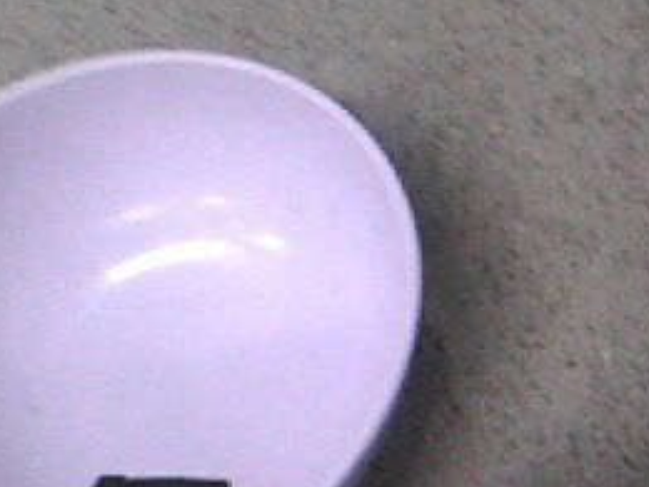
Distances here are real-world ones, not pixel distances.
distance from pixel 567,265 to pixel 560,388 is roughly 3.6cm
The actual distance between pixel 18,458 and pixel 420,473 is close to 9.4cm.
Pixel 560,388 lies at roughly 31.3cm from the camera.
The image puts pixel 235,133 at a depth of 31.3cm.
